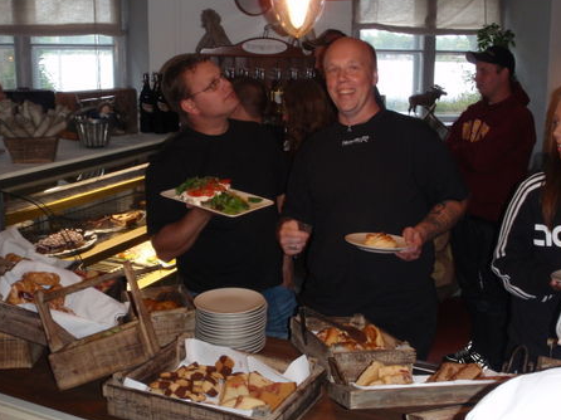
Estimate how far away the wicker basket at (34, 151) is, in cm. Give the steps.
Edges: (5, 147), (58, 146)
True size ≈ 22.1 cm
Apparent size = √((58 − 5)² + (147 − 146)²) = 53 px
Focal length ≈ 650 px
Distance from the camera = focal length × true size / apparent size = 650 × 22.1 / 53 = 271.0 cm
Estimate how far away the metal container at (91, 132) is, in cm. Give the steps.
Edges: (75, 128), (110, 128)
True size ≈ 16.7 cm
Apparent size = 110 − 75 = 35 px
Distance from the camera = focal length × true size / apparent size = 650 × 16.7 / 35 = 310.1 cm
